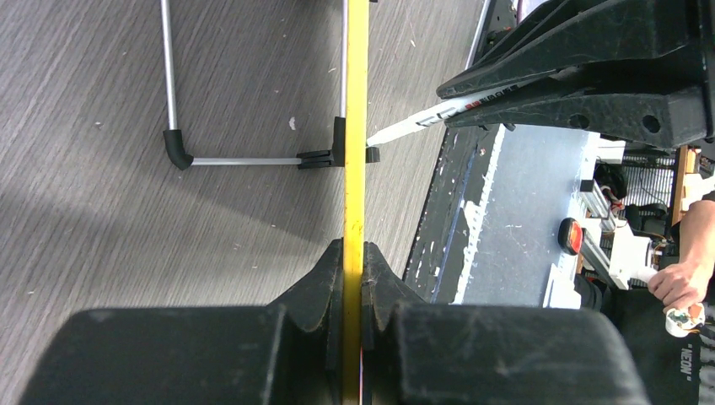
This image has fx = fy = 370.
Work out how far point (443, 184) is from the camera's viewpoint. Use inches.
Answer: 17.4 in.
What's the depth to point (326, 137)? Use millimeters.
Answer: 318 mm.
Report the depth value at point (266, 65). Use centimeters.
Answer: 27.5 cm.
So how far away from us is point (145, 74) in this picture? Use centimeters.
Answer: 22.0 cm.
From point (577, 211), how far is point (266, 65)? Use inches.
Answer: 30.5 in.
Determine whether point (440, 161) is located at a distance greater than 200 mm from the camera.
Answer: Yep.
